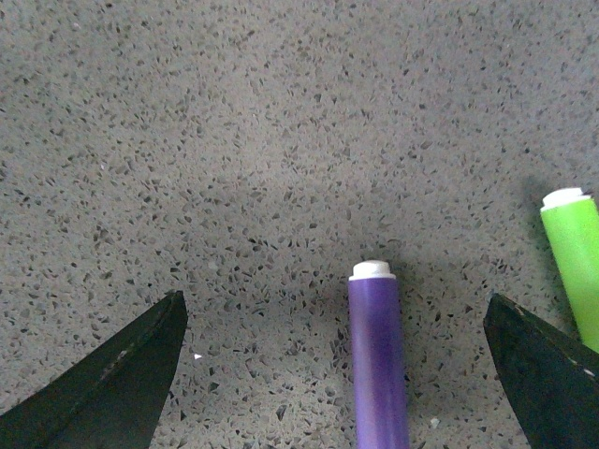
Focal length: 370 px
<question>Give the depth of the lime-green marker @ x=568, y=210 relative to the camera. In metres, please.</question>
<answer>0.125 m.</answer>
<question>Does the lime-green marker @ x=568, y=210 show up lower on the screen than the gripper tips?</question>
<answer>No.</answer>
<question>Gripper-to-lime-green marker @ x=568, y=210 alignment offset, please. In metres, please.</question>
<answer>Right by 0.082 m; up by 0.012 m.</answer>
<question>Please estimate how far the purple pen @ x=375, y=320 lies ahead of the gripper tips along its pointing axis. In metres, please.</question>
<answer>0.009 m.</answer>
